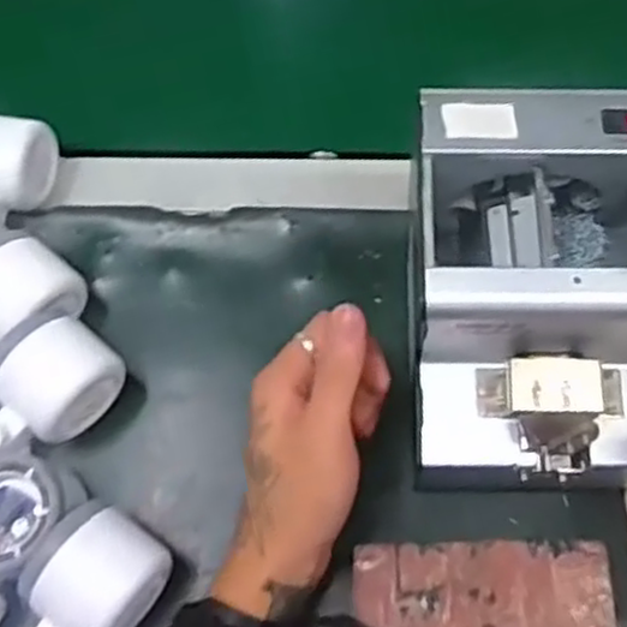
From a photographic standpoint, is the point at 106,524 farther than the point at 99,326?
No

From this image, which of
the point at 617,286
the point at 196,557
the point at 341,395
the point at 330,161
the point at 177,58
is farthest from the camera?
the point at 177,58

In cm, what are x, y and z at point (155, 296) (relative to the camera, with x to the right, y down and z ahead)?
(-9.7, -1.3, 54.8)

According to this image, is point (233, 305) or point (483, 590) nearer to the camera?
point (483, 590)

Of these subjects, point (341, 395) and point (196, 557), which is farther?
point (196, 557)

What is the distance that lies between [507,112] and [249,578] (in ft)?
0.837

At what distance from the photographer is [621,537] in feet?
1.574

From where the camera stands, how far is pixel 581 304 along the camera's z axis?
0.382 metres

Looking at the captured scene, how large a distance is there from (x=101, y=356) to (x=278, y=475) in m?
0.145

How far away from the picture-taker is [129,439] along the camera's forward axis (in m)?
0.525

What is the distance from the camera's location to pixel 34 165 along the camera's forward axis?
552mm

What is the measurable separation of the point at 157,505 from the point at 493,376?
0.688ft

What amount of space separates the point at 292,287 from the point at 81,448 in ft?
0.500

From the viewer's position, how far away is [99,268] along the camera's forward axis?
55.4 centimetres

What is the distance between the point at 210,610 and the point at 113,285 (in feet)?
0.705

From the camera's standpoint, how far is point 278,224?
551mm

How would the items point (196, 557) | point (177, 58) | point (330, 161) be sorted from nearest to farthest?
point (196, 557) → point (330, 161) → point (177, 58)

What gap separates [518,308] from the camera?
1.267 ft

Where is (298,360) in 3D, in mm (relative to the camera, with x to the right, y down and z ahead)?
(-7, 22, 443)

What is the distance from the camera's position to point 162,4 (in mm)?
845

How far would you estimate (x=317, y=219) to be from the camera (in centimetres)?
54.8

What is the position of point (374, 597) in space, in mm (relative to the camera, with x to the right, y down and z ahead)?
(32, 139, 445)

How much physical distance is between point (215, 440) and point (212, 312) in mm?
77
